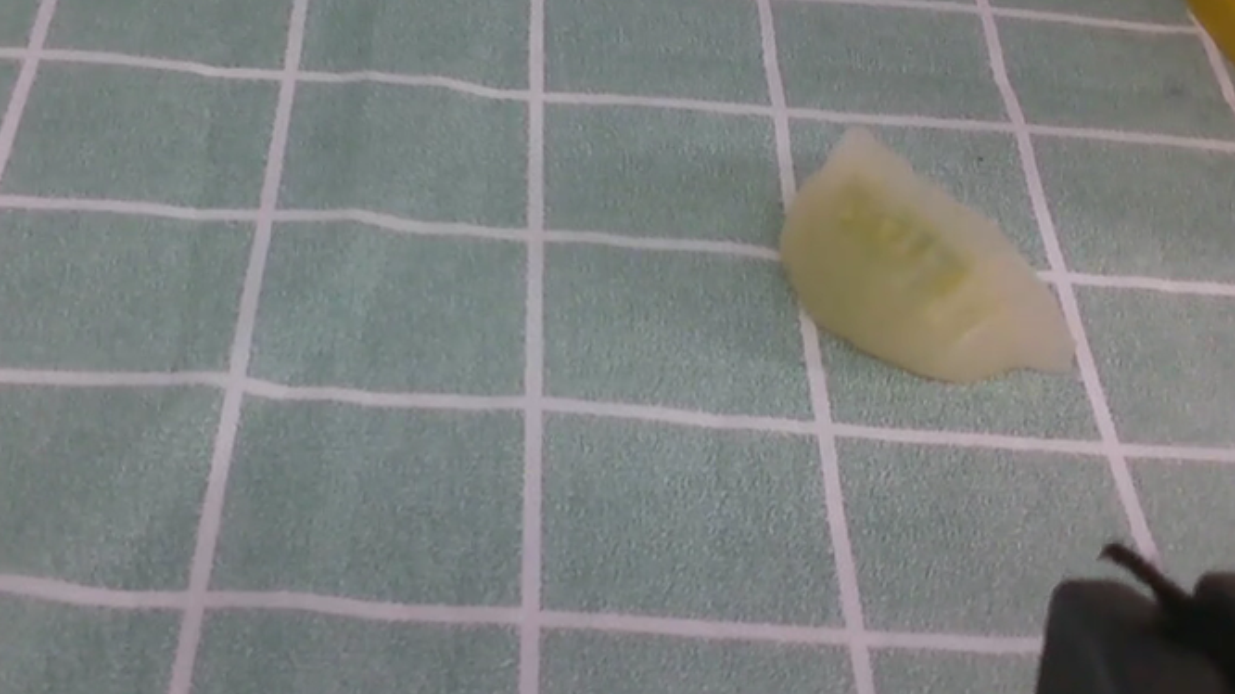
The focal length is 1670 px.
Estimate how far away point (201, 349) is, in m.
0.272
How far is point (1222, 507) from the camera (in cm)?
27.3
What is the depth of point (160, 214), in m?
0.293
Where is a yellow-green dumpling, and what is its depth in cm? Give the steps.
Position in the image: (916, 273)
Edges: (796, 193), (1035, 370)
Size in the image = √((1035 − 796)² + (370 − 193)²) = 297 px
True size ≈ 5.2 cm
Distance from the camera = focal length × true size ÷ size in the image = 1670 × 5.2 ÷ 297 = 29.2 cm
